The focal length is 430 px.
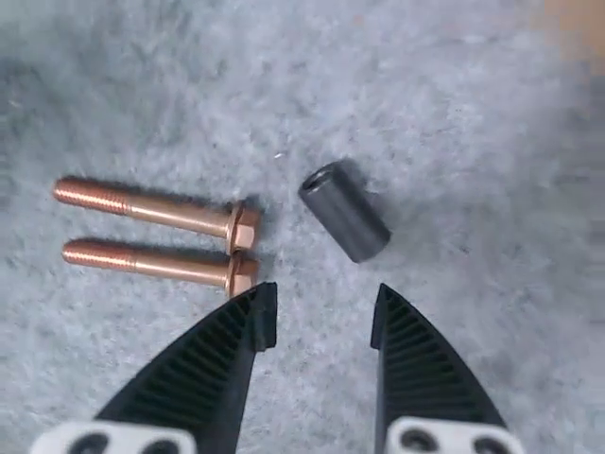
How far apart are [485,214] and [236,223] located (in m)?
0.094

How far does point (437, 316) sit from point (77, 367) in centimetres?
16.5

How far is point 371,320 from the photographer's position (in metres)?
0.185

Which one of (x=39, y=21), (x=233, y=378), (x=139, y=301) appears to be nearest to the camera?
(x=233, y=378)

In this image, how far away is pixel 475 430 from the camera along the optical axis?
0.075 m

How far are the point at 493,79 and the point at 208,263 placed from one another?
0.396ft

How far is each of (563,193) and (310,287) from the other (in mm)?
104

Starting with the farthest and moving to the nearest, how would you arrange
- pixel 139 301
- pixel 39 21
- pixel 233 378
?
1. pixel 139 301
2. pixel 39 21
3. pixel 233 378

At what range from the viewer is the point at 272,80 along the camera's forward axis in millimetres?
144

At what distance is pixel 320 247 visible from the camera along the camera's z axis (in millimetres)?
170

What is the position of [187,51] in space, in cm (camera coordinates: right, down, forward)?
(-4.1, -5.8, 14.0)

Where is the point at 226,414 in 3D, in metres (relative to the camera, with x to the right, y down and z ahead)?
(-0.018, 0.039, 0.089)

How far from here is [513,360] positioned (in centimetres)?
19.3

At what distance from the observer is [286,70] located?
14.3 cm

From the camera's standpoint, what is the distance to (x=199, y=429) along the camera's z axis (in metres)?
0.079

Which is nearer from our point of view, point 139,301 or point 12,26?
point 12,26

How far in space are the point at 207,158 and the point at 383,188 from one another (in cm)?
6.6

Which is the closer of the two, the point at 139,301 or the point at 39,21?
the point at 39,21

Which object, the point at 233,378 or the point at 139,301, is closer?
the point at 233,378

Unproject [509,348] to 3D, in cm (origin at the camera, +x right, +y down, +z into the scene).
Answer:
(8.8, 5.4, 19.1)

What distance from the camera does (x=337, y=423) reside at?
0.694 ft

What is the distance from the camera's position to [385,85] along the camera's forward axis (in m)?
0.145
